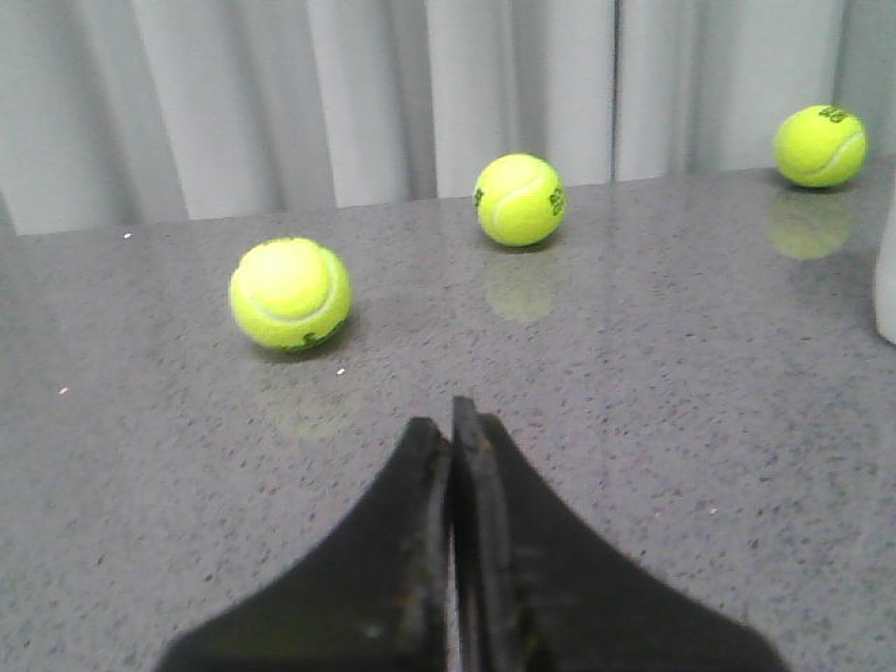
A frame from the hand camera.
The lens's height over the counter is 8.3 inches.
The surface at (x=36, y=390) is 0.0 inches above the counter.
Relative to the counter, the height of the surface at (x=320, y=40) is 5.8 inches.
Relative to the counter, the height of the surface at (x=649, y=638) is 6.2 inches.
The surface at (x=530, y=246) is 0.0 inches above the counter.
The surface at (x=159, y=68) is 5.4 inches above the counter.
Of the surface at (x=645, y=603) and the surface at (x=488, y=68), the surface at (x=645, y=603) is higher.
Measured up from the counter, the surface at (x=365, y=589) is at 6.2 inches.
